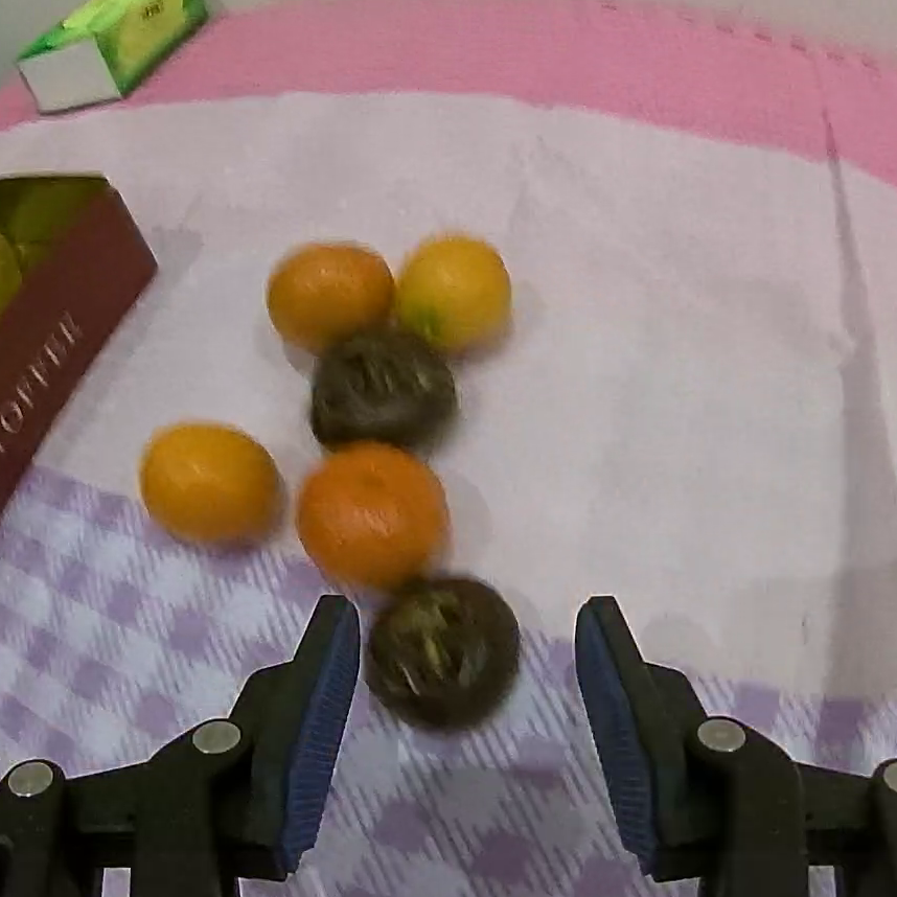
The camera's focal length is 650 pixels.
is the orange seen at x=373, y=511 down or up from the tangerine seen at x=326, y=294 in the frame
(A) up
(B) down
B

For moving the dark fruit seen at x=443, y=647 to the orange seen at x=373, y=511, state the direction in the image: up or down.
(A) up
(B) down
A

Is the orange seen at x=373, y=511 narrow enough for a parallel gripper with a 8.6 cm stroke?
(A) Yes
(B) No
A

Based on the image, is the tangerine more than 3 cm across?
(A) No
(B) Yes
B

